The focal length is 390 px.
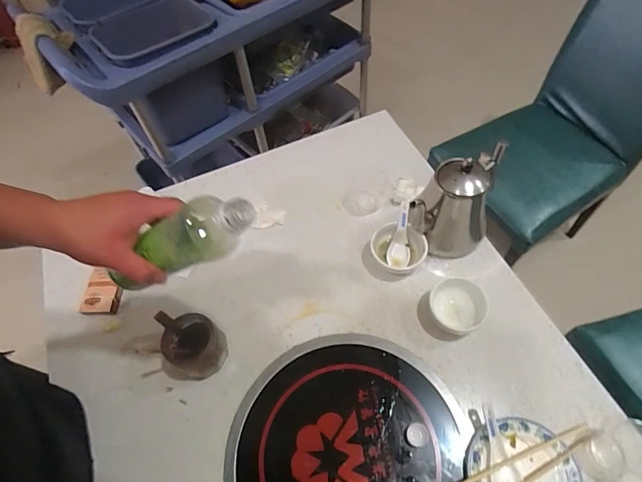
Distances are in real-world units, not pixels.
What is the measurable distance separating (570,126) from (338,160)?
0.90m

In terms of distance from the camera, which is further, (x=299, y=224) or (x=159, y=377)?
(x=299, y=224)

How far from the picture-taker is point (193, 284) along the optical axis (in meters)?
0.72

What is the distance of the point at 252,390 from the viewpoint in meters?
0.62

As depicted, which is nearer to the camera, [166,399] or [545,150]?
[166,399]

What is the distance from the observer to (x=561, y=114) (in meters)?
1.26

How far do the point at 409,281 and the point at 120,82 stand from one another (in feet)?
2.52

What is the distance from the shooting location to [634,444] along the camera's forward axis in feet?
1.74

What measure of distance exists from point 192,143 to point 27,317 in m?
0.64

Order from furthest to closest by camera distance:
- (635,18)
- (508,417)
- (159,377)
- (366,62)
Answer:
(366,62) > (635,18) > (159,377) > (508,417)

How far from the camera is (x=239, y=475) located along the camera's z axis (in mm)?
560

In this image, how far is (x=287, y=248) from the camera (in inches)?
29.72

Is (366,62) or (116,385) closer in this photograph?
(116,385)

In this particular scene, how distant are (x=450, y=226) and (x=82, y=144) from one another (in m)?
2.05

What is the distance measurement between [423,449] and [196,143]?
3.240ft

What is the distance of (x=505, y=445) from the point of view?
0.55 m

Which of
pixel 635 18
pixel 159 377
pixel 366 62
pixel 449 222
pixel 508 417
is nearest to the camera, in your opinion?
pixel 508 417

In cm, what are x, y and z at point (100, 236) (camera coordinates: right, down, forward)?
(-21.3, -0.4, 38.1)

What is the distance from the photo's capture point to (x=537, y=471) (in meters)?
0.53

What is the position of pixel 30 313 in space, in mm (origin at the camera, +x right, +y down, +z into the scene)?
(-504, 126, 688)

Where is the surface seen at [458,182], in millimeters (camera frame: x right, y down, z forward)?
(227, -97, 635)

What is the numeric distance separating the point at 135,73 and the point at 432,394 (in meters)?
0.91

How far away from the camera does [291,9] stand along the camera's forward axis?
3.388 feet
